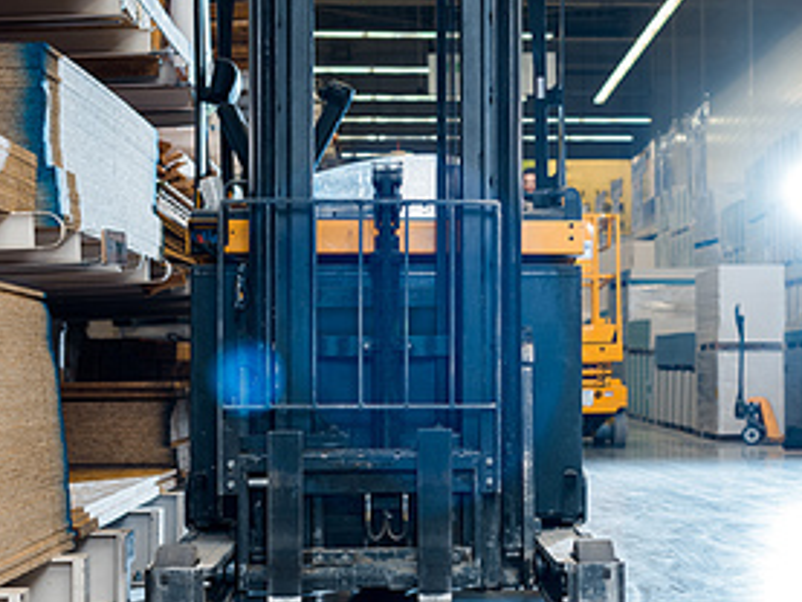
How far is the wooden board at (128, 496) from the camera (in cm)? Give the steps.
Opposite edges: (70, 501), (182, 501)
Physical size ≈ 36.9 cm
Size in the image = 182 - 70 = 112 px
Focal length ≈ 1390 px
Distance = focal length × physical size / size in the image = 1390 × 36.9 / 112 = 458.0 cm
